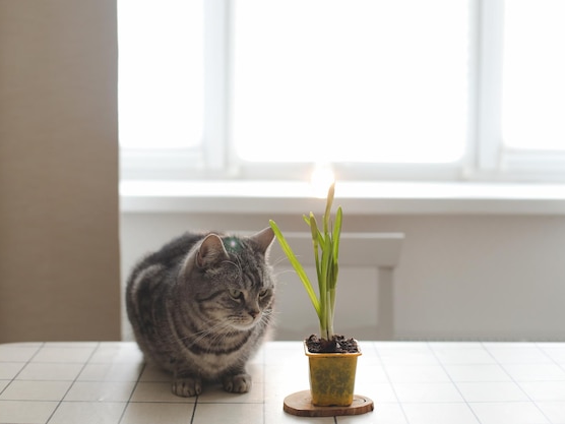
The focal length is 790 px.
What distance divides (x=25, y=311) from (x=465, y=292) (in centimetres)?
127

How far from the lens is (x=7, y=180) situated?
1977 millimetres

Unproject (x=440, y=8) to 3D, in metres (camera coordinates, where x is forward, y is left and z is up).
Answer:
(2.66, -0.53, 0.69)

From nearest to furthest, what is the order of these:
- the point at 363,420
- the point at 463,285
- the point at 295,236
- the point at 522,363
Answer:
1. the point at 363,420
2. the point at 522,363
3. the point at 295,236
4. the point at 463,285

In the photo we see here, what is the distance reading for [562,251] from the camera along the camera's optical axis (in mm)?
2354

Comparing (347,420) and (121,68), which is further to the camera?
(121,68)

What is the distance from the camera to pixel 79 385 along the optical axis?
1.29 metres

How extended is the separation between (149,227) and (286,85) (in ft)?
2.40

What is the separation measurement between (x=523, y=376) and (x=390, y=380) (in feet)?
0.76

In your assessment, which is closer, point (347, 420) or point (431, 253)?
point (347, 420)

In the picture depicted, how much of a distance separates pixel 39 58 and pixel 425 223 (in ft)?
3.87

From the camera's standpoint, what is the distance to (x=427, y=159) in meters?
2.71

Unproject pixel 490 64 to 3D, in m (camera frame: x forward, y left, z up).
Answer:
(2.64, -0.70, 0.49)

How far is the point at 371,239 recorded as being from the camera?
80.8 inches

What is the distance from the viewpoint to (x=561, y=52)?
106 inches

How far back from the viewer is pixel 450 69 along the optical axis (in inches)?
106

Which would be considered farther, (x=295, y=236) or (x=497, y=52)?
(x=497, y=52)

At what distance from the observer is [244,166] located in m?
2.67

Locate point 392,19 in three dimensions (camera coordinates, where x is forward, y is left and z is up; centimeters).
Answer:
(266, -37, 65)

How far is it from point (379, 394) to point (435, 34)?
1702 millimetres

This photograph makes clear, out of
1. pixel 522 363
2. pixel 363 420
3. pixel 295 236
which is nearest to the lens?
pixel 363 420

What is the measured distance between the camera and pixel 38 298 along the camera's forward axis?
79.5 inches

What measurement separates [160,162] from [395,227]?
0.84m
